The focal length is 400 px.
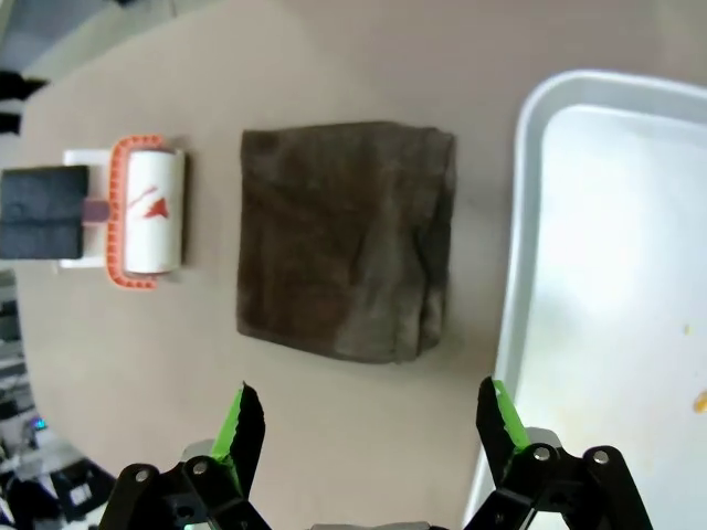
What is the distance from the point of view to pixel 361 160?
0.267 meters

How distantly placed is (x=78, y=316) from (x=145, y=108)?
285 millimetres

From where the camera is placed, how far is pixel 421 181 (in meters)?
0.250

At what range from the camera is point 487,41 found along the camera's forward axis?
23.6 centimetres

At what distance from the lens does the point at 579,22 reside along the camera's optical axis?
0.682 ft

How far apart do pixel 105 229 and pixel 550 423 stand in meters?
0.385

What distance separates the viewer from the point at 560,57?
0.218 metres

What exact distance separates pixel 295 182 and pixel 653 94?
257 mm

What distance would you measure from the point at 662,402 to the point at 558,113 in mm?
209

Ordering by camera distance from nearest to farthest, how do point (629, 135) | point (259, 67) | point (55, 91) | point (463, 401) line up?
point (629, 135)
point (463, 401)
point (259, 67)
point (55, 91)

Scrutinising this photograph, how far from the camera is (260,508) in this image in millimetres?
355

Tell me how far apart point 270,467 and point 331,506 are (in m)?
0.068

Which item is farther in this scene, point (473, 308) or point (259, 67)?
point (259, 67)

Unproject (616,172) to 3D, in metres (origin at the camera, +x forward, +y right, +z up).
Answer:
(0.212, 0.167, 0.064)

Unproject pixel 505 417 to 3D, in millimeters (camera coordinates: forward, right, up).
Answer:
(106, 44, -42)

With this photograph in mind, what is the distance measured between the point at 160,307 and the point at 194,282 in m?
0.060

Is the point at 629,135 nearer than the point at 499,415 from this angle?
No

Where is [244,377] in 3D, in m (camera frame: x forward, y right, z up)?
(0.340, -0.096, -0.091)

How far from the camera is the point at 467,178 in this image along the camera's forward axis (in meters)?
0.253

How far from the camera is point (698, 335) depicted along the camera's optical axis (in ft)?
0.645

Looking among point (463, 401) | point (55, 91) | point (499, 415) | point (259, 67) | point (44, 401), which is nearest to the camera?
point (499, 415)

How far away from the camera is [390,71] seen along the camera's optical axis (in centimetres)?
26.5

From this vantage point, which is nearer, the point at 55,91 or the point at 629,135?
the point at 629,135
